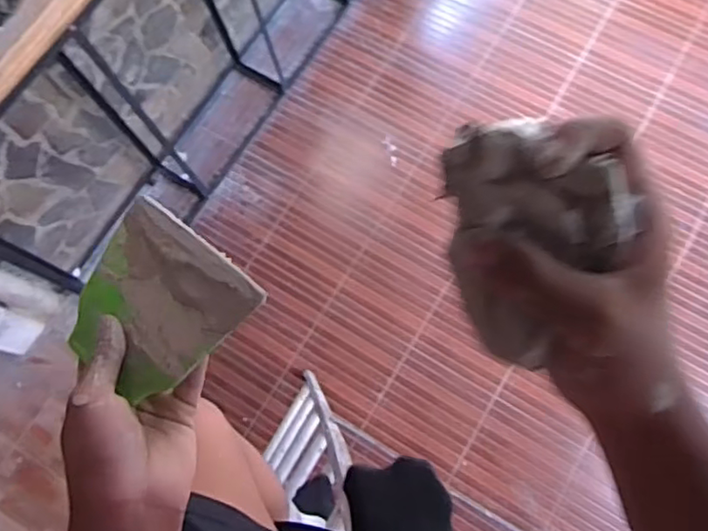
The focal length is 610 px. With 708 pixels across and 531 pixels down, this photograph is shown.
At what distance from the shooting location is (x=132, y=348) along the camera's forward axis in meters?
0.39

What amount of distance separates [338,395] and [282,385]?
0.23 meters

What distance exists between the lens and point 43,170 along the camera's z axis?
2.37 meters

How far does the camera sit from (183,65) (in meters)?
2.72

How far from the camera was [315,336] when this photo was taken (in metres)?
2.58

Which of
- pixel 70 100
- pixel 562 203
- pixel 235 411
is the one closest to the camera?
pixel 562 203

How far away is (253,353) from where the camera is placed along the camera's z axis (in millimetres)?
2623

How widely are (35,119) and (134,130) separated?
0.50m

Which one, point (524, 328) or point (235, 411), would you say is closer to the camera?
point (524, 328)

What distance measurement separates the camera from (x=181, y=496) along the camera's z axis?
356 millimetres

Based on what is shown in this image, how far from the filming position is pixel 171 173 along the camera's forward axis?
111.57 inches

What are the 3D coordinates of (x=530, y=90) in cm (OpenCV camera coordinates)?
(80.4, -79.8, 276.8)

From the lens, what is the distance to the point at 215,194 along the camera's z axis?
2.78m

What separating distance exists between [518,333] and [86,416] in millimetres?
244

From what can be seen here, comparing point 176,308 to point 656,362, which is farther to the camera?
point 176,308

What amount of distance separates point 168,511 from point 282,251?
2383 millimetres

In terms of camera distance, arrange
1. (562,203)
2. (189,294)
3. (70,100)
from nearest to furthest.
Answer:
1. (562,203)
2. (189,294)
3. (70,100)

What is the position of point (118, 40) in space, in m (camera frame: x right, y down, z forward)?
(-0.894, -0.854, 2.368)

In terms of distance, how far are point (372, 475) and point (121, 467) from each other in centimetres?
27.5

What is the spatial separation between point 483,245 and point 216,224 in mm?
2626

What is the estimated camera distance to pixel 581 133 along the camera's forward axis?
22.6cm

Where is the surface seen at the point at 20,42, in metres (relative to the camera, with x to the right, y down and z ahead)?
(-0.854, -0.572, 1.609)

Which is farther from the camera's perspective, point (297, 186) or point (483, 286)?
point (297, 186)
